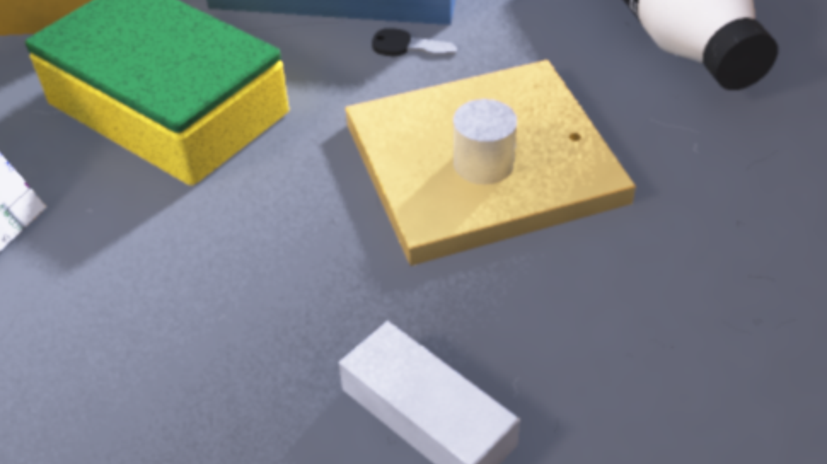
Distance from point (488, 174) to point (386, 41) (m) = 0.115
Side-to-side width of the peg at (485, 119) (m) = 0.025
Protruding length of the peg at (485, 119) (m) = 0.024
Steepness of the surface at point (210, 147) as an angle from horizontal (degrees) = 90
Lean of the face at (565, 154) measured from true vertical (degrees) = 90
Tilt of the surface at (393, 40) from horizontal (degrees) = 0
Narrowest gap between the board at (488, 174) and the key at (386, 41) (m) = 0.030
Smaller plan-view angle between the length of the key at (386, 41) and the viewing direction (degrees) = 73
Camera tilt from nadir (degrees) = 43
